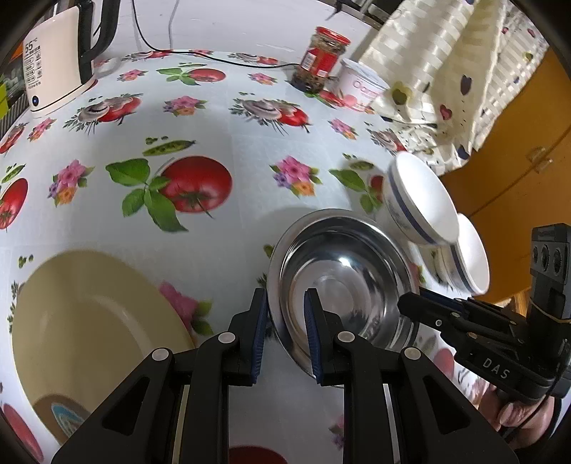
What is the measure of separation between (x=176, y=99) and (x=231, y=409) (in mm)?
341

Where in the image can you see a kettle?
(57, 68)

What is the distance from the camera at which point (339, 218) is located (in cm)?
16.5

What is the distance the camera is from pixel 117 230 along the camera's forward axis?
139 millimetres

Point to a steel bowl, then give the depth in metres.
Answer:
(343, 278), 0.174 metres

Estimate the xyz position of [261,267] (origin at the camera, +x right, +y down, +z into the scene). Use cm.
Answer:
(-1.7, 2.1, 17.0)

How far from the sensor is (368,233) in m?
0.172

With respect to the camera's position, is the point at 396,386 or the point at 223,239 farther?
the point at 223,239

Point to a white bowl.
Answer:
[421, 200]

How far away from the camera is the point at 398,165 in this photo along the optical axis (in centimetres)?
18.0

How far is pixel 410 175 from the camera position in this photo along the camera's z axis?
0.216 meters

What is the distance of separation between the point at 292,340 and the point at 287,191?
0.145 metres

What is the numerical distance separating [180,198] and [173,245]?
0.043m

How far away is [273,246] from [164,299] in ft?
0.324

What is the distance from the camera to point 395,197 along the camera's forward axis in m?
0.179

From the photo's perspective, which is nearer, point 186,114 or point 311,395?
point 311,395

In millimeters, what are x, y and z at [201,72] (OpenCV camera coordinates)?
(-143, -288, 277)

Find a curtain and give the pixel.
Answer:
(446,71)

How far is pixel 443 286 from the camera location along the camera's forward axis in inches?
9.60

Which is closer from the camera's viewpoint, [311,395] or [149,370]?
[149,370]

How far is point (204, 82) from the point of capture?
26.2 cm
